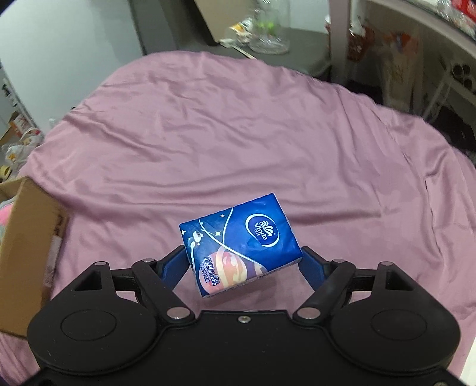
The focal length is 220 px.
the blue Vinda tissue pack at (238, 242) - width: 61 millimetres.
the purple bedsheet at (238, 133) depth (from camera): 295 millimetres.
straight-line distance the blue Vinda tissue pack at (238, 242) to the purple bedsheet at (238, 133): 206 millimetres.
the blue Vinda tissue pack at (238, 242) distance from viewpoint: 122 millimetres.
